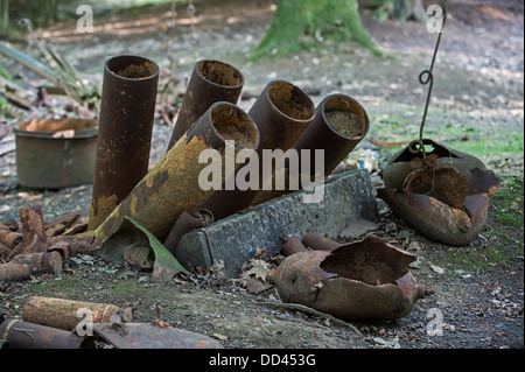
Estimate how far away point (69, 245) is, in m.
4.129
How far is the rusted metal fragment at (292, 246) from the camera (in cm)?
409.8
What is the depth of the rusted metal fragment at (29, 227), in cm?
408.2
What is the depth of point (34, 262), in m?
3.732
